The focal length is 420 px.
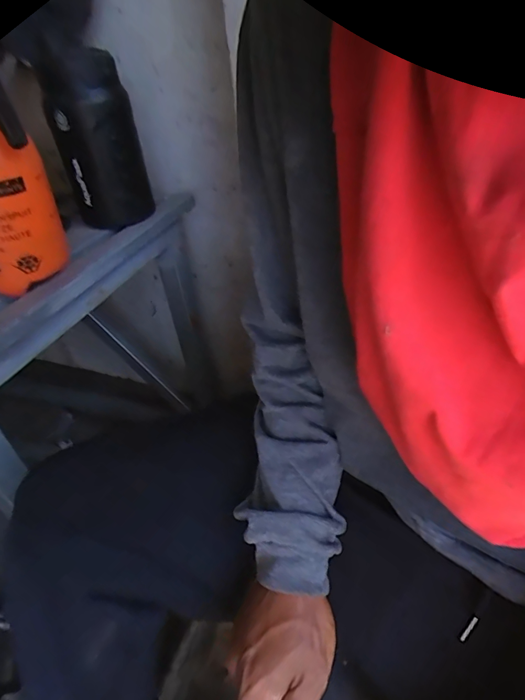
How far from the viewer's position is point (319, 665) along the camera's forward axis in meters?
0.299

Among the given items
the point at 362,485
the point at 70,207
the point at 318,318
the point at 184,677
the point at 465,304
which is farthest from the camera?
the point at 70,207

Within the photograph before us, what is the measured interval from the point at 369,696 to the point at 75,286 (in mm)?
600

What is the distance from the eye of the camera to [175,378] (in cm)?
137.0

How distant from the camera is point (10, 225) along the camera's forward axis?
1.739 ft

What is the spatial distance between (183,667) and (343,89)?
2.534 feet

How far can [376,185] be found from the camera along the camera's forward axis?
17.5 cm

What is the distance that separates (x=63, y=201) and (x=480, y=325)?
2.685 ft

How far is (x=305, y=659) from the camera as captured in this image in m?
0.295

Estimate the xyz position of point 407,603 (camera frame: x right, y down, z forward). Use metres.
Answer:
(0.116, 0.202, 0.332)

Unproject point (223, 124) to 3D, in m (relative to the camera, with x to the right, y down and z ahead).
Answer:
(-0.083, -0.478, 0.883)

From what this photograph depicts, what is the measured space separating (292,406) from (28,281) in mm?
436

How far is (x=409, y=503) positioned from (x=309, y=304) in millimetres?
179

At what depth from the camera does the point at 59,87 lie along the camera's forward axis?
666mm

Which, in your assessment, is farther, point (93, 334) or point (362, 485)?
point (93, 334)

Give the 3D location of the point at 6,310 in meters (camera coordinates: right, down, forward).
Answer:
(-0.347, -0.053, 0.563)

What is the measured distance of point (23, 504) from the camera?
399 millimetres

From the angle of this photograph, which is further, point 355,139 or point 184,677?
point 184,677

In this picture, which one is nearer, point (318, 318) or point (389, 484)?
point (318, 318)

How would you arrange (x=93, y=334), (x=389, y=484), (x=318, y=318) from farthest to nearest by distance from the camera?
(x=93, y=334)
(x=389, y=484)
(x=318, y=318)

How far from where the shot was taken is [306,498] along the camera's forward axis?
0.340 meters

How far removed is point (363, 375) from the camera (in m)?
0.255

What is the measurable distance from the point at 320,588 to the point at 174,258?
75.8 centimetres
